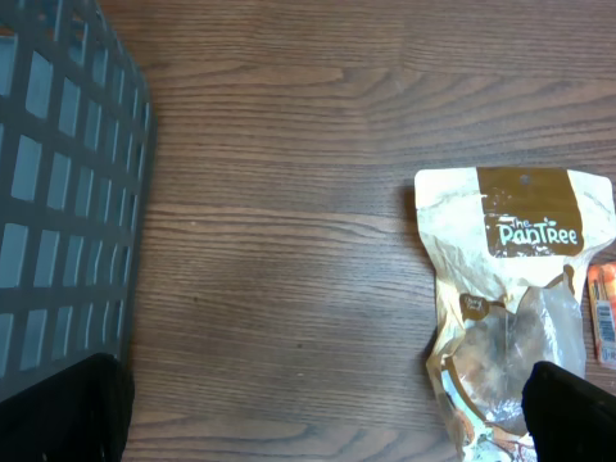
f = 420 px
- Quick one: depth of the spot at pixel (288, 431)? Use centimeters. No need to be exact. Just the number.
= 31
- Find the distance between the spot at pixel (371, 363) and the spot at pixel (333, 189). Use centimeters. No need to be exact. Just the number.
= 14
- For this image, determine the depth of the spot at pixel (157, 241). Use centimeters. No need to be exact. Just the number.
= 34
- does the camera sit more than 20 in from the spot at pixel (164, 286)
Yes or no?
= no
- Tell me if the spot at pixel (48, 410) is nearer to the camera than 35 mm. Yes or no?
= no
